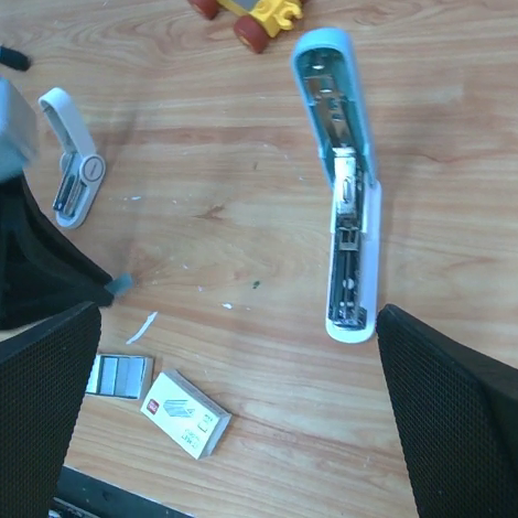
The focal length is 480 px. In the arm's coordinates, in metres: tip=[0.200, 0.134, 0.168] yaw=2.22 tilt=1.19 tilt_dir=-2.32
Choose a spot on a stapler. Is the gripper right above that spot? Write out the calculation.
Stapler: pixel (323, 54)
Going straight down, the gripper lands at: (350, 352)
Offset right in the picture ≈ 0.019 m (measured parallel to the ground, though from here the point appears left of the landing spot)
Offset up in the picture ≈ 0.127 m
Picture right, in the arm's axes = (cos(yaw), sin(yaw)) = (cos(2.22), sin(2.22)) = (-0.605, 0.797)
Picture up, in the arm's axes = (-sin(yaw), cos(yaw)) = (-0.797, -0.605)
Move = offset right · picture right + offset up · picture up = 0.019 · (-0.605, 0.797) + 0.127 · (-0.797, -0.605) = (-0.113, -0.062) m
Goal = tip + move = (0.200, 0.134) + (-0.113, -0.062) = (0.087, 0.072) m
Distance to move = √((-0.113)² + (-0.062)²) = 0.129 m
Lined up (within 0.02 m)? 0.129 ≥ 0.02, so no
